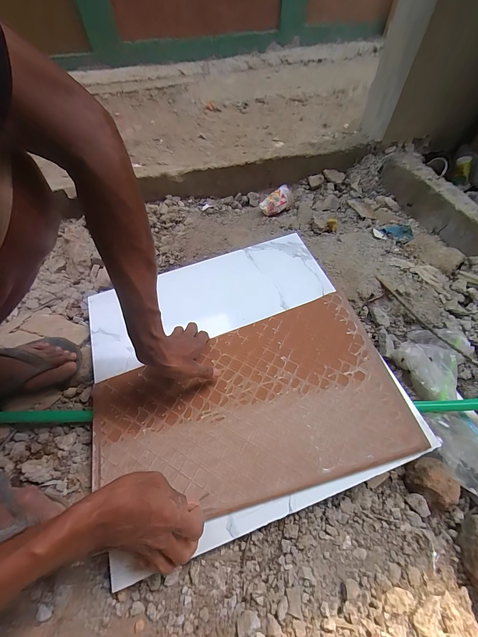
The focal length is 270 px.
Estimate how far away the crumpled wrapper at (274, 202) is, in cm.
84.4
